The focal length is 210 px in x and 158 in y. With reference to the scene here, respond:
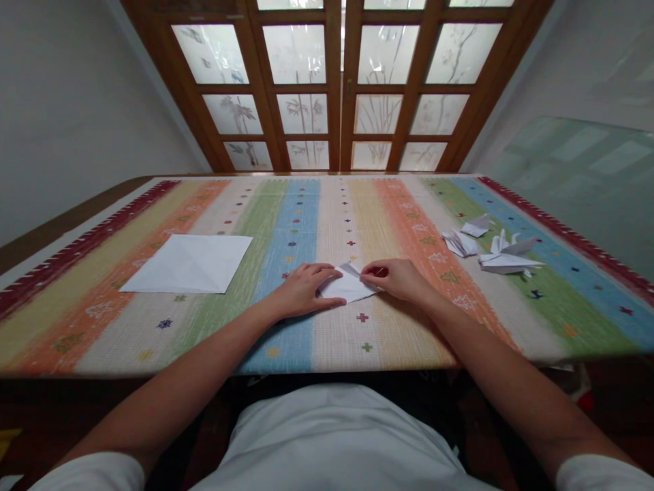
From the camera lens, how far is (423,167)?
220.1 centimetres

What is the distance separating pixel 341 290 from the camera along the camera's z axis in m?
0.413

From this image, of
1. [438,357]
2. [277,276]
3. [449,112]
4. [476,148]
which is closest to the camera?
[438,357]

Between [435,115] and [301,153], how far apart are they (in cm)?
126.3

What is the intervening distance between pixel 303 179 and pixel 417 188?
436 mm

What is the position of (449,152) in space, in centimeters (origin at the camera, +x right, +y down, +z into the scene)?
(117.0, -117.7, 199.9)

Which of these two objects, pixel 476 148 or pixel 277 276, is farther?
pixel 476 148

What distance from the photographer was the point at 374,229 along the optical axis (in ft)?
1.885

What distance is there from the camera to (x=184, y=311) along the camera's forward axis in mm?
398

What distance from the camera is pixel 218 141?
78.30 inches

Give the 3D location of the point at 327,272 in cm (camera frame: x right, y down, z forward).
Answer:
(0.2, 6.8, 40.5)

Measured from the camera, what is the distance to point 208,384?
27.8 cm

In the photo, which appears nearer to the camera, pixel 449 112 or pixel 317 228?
pixel 317 228

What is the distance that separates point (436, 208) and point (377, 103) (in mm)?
1779

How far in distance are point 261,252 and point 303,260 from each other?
0.108m

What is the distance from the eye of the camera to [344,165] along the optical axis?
2.298m

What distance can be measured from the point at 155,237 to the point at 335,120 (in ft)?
6.619

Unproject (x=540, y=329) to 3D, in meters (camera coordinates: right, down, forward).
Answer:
(0.369, 0.193, 0.352)

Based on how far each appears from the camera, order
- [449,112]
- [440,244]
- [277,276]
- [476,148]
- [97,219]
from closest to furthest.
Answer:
[277,276], [440,244], [97,219], [449,112], [476,148]

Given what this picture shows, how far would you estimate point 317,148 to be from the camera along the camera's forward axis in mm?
2115

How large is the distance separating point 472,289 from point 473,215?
35.3cm

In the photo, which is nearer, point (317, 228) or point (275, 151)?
point (317, 228)

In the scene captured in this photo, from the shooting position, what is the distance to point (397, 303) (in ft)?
1.278
